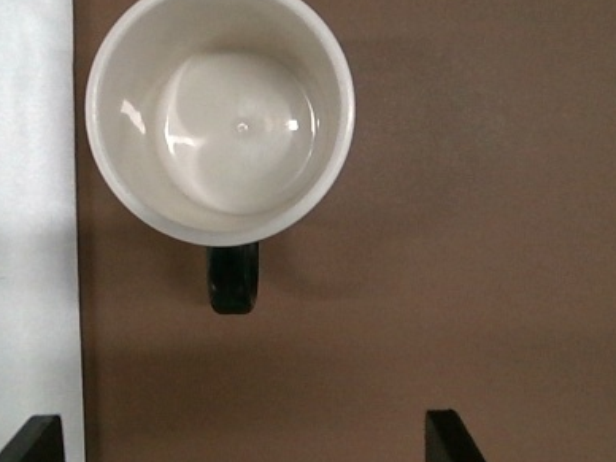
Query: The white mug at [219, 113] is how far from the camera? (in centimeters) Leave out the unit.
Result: 29.7
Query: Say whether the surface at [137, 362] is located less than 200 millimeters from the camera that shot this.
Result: no
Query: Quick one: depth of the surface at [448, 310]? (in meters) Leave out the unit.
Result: 0.308
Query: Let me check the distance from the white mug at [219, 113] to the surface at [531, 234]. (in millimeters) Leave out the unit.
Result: 163
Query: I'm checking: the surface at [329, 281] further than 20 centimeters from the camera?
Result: yes
